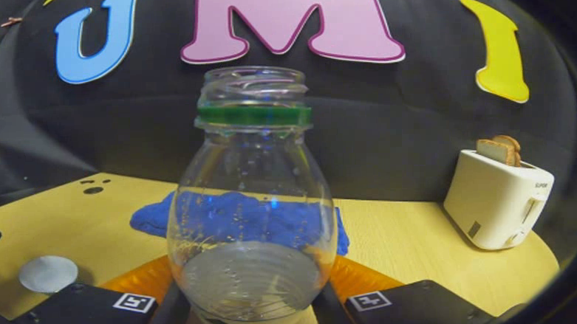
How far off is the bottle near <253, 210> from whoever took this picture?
Looks like 7.5 cm.

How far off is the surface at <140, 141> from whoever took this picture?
Looks like 50.1 cm.

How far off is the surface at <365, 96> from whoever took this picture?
Looks like 41.5 cm.

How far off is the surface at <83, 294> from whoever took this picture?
Looks like 5.3 cm.

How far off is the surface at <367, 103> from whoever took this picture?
Looks like 42.1 cm.

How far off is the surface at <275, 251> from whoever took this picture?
Looks like 7.7 cm.

